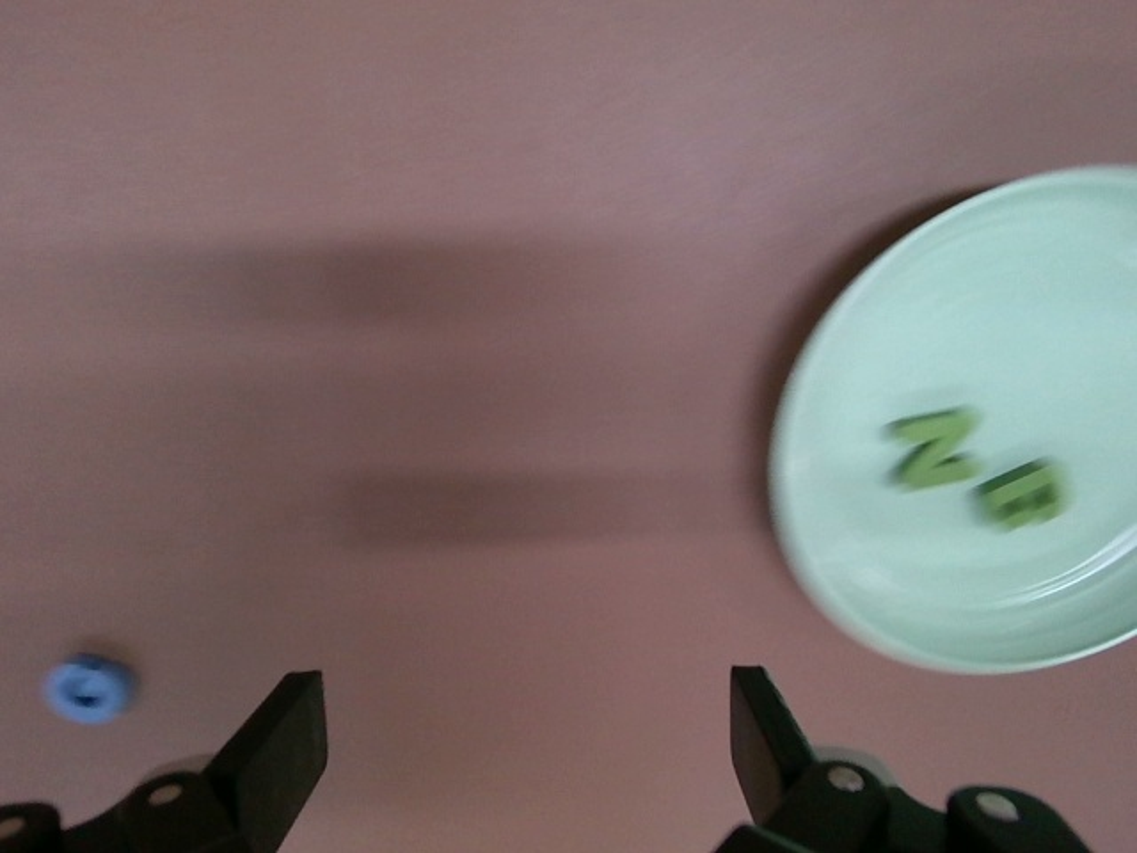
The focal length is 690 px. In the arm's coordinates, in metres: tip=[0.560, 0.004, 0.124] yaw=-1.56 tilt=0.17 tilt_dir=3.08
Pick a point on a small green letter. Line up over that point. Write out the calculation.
Small green letter: at (937, 434)
Spot straight below the gripper: (546, 486)
Gap right in the image ≈ 0.156 m
Gap up in the image ≈ 0.022 m
Image right, in the arm's axes = (cos(yaw), sin(yaw)) = (cos(-1.56), sin(-1.56)) = (0.011, -1.000)
Image up, in the arm's axes = (-sin(yaw), cos(yaw)) = (1.000, 0.011)
Move = gap right * image right + gap up * image up = 0.156 * (0.011, -1.000) + 0.022 * (1.000, 0.011) = (0.024, -0.156) m
Goal = tip + move = (0.560, 0.004) + (0.024, -0.156) = (0.584, -0.152) m
Distance to move = sqrt(0.024^2 + (-0.156)^2) = 0.158 m
Lined up already (within 0.02 m)? 0.158 >= 0.02, so no
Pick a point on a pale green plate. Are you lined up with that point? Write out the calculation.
Pale green plate: at (997, 315)
Spot straight below the gripper: (546, 486)
Gap right in the image ≈ 0.176 m
Gap up in the image ≈ 0.069 m
Image right, in the arm's axes = (cos(yaw), sin(yaw)) = (cos(-1.56), sin(-1.56)) = (0.011, -1.000)
Image up, in the arm's axes = (-sin(yaw), cos(yaw)) = (1.000, 0.011)
Move = gap right * image right + gap up * image up = 0.176 * (0.011, -1.000) + 0.069 * (1.000, 0.011) = (0.071, -0.175) m
Goal = tip + move = (0.560, 0.004) + (0.071, -0.175) = (0.631, -0.171) m
Distance to move = sqrt(0.071^2 + (-0.175)^2) = 0.189 m
Lined up (within 0.02 m)? 0.189 >= 0.02, so no
